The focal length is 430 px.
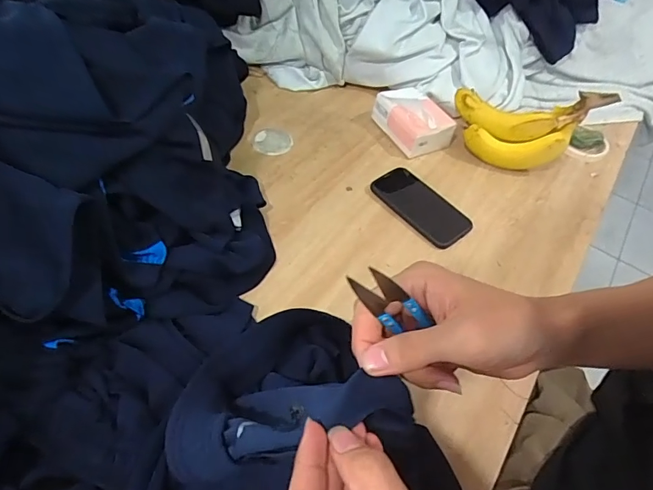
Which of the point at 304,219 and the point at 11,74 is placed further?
the point at 304,219

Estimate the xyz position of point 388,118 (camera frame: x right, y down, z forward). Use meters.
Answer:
(0.105, -0.213, 0.727)

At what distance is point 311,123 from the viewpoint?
77.7 cm

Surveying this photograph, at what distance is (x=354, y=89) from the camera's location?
2.763 ft

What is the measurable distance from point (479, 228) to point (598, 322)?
34.8cm

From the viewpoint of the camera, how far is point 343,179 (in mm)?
682

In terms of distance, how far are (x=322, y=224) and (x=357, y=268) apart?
9.0 cm

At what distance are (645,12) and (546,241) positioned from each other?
659mm

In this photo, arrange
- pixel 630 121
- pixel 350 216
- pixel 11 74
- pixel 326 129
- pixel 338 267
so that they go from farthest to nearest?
pixel 630 121
pixel 326 129
pixel 350 216
pixel 338 267
pixel 11 74

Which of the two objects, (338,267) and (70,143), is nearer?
(70,143)

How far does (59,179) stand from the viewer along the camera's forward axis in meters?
0.39

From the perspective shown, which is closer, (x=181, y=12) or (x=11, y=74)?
(x=11, y=74)

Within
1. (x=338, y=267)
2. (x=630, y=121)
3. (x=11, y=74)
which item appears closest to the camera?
(x=11, y=74)

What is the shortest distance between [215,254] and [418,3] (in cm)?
61.6

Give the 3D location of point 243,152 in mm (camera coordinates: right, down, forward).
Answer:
(-136, -150, 704)

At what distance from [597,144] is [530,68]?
0.23 metres

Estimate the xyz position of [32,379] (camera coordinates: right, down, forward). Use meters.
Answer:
(-0.254, 0.117, 0.372)

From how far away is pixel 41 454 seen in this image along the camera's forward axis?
0.34 metres

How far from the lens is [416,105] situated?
724mm

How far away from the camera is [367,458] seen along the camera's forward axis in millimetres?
211

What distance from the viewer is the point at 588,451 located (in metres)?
0.35

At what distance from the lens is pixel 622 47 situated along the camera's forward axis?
3.012ft

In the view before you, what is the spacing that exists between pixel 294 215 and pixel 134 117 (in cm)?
26.7
